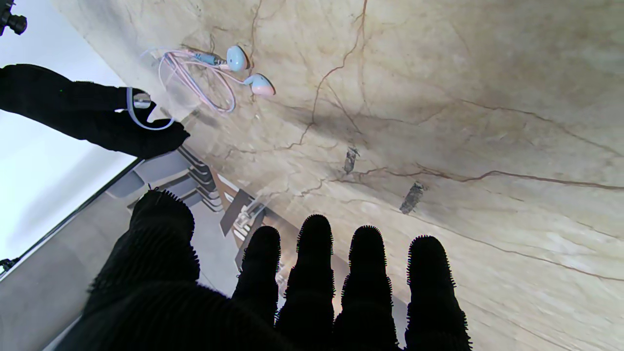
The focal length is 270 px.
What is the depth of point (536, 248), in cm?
14.5
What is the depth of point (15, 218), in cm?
126.8
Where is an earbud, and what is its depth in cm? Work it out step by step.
Pixel: (256, 81)
Edge pixels: (250, 76), (270, 95)
Size in pixels = √((270 - 250)² + (95 - 76)²) = 28 px
Actual size ≈ 2.1 cm
Distance = focal length · actual size / size in pixels = 270 · 2.1 / 28 = 20.2 cm
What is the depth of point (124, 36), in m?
0.374
